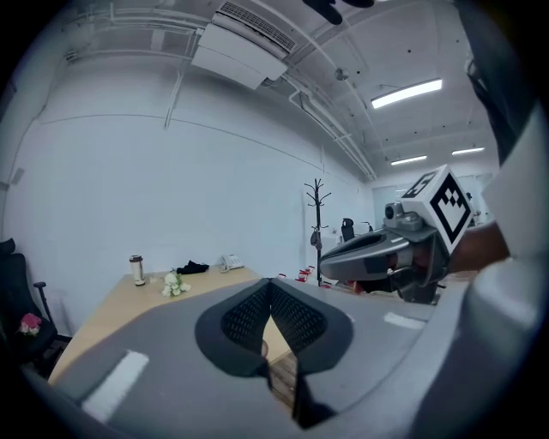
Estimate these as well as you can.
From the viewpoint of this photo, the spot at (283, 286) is 93mm away.
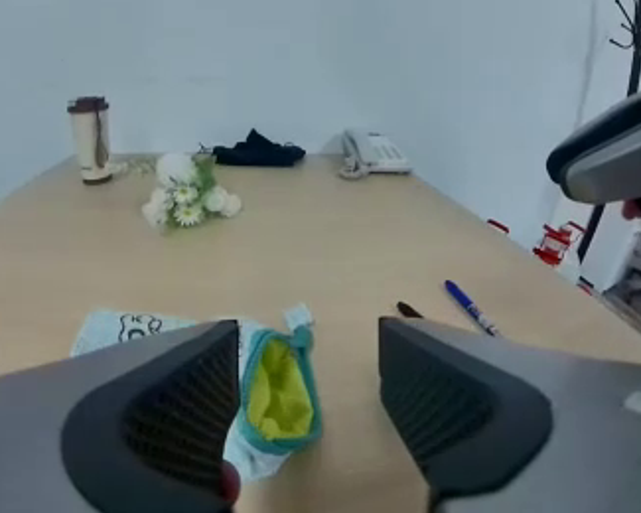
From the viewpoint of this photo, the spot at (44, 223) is 406mm away.
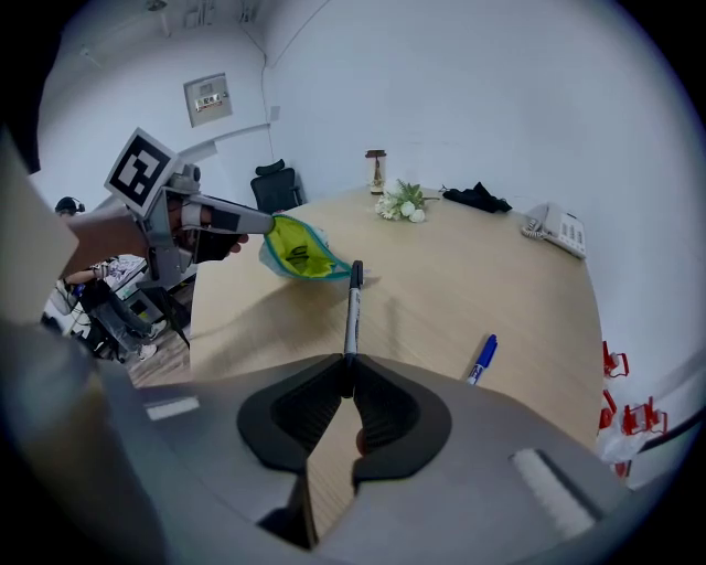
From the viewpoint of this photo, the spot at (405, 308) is 230mm away.
